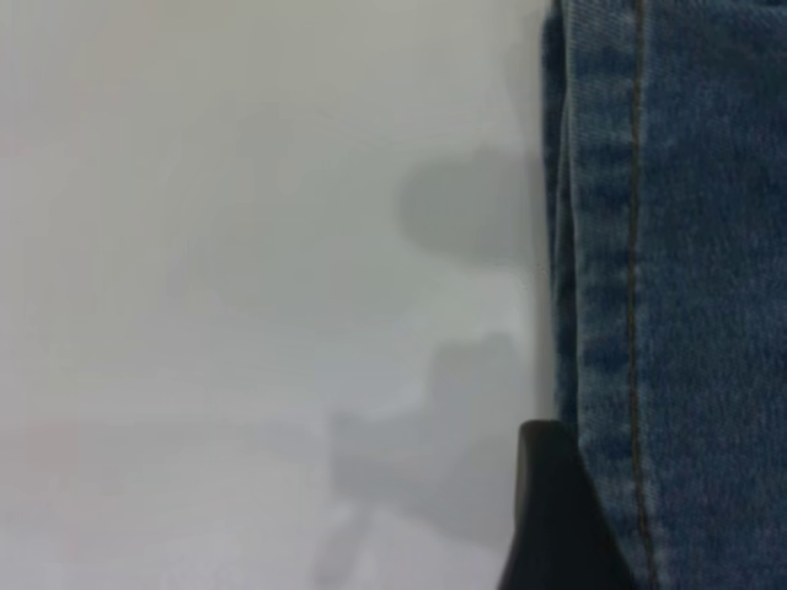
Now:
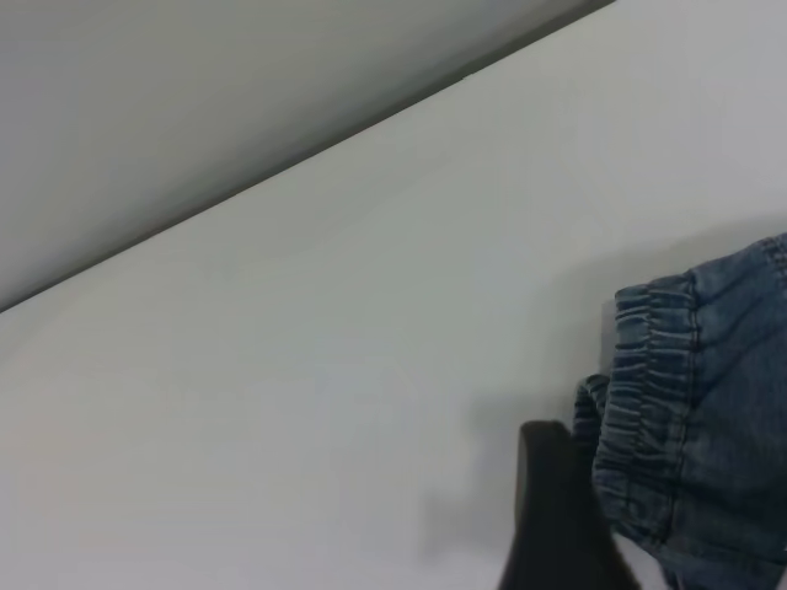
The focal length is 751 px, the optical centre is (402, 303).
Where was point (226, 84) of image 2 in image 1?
out of view
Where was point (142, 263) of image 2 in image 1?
out of view
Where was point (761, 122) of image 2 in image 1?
out of view
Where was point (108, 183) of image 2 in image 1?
out of view
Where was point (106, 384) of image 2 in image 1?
out of view
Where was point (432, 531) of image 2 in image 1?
out of view
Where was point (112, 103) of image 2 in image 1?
out of view
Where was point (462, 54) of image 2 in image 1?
out of view
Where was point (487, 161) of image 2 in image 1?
out of view
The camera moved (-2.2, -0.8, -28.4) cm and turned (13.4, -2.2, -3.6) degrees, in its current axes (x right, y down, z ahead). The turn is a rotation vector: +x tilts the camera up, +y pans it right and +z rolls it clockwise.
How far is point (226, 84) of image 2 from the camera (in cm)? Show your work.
In image 1: out of view, so can't triangulate
Depth by eye ≈ 50.1 cm
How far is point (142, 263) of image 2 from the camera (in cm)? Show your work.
In image 1: out of view, so can't triangulate
Depth by eye ≈ 56.3 cm
